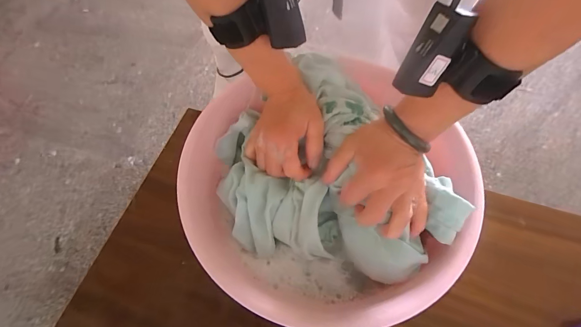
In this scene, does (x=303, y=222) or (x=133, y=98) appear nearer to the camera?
(x=303, y=222)

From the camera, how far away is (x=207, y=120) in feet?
1.332

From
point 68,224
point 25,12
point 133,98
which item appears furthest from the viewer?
point 25,12

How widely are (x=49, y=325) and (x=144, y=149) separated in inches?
18.20

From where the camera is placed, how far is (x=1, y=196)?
2.722 ft

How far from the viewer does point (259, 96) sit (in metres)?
0.438

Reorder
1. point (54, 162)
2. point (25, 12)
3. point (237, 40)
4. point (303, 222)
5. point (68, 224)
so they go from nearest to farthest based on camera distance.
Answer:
point (237, 40)
point (303, 222)
point (68, 224)
point (54, 162)
point (25, 12)

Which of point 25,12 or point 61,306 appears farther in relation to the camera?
point 25,12

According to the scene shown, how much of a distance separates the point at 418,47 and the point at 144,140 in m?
0.831

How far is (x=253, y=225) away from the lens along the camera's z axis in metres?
0.366

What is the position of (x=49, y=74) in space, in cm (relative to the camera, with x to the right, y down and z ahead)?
(-82.3, -30.3, 104.5)

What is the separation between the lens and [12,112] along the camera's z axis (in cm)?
97.7

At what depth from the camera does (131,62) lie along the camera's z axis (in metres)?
1.046

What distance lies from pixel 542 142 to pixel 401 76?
2.790ft

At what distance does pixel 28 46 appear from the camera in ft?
3.617

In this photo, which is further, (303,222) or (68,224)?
(68,224)

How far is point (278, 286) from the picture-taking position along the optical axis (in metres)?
0.364

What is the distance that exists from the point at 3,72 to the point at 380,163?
1.330 meters

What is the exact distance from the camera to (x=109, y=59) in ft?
3.542

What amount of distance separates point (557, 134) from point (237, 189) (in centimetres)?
96.4

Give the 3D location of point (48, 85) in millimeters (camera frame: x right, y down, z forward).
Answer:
(-811, -263, 1026)

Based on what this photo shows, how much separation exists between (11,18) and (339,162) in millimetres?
1516

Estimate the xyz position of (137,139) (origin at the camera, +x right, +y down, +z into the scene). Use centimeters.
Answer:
(-44.6, -6.8, 89.1)
